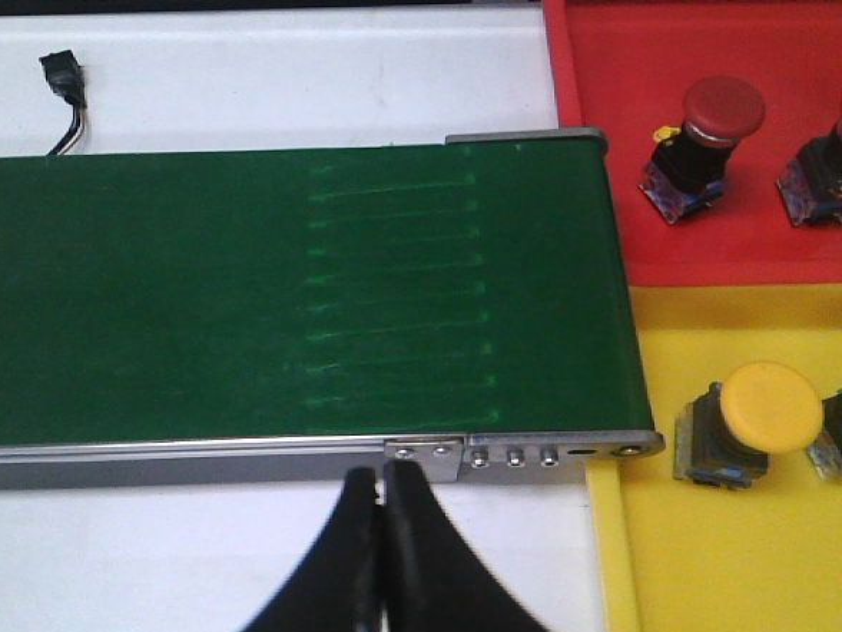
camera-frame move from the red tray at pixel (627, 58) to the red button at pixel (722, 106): 0.2 inches to the right, 2.7 inches down and 4.6 inches back
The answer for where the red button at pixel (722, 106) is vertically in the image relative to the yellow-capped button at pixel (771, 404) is up.
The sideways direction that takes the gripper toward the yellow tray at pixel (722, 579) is right.
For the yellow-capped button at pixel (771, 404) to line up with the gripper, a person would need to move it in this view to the left.
